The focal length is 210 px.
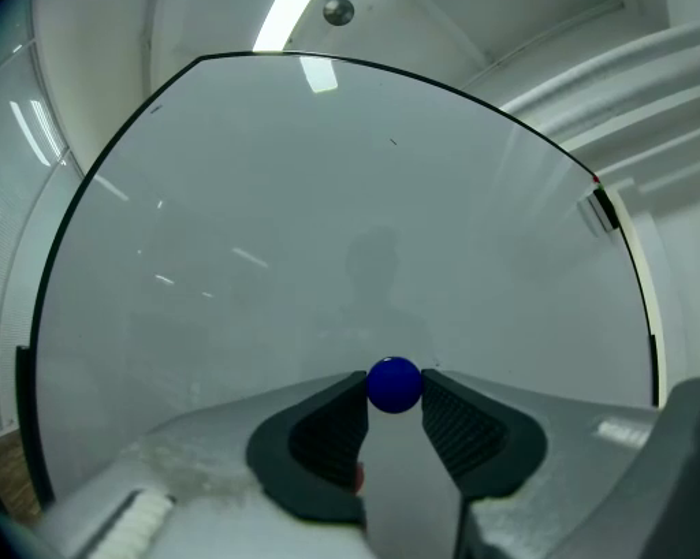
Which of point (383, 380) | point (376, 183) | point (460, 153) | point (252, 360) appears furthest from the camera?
point (460, 153)

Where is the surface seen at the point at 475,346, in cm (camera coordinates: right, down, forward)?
(10.8, 6.1, 15.7)

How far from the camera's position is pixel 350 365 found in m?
0.14

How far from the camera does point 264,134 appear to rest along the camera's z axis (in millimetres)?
198

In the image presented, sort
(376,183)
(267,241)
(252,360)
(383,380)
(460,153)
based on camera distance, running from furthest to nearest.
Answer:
(460,153)
(376,183)
(267,241)
(252,360)
(383,380)

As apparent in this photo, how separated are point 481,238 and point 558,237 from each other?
0.593ft

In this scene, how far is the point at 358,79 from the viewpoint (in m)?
0.26

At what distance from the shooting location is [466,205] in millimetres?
203

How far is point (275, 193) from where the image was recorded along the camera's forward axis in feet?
0.58

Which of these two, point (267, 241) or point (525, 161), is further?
point (525, 161)

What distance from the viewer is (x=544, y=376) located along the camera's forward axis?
15.4 cm

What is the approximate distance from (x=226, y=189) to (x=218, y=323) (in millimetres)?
120

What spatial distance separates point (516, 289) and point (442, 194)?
0.14m

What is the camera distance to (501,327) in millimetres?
165

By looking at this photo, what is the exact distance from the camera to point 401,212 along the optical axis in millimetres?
188

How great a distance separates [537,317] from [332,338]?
221mm

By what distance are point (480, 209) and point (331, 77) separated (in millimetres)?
317

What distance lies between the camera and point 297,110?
0.707ft

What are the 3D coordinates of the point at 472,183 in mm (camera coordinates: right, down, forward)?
(153, -122, 216)

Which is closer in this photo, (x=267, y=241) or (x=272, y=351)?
(x=272, y=351)

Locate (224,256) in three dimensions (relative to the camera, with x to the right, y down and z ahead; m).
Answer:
(-0.101, -0.017, 0.157)

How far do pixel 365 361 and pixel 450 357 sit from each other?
0.233 feet

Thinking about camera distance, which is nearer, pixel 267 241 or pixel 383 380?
pixel 383 380
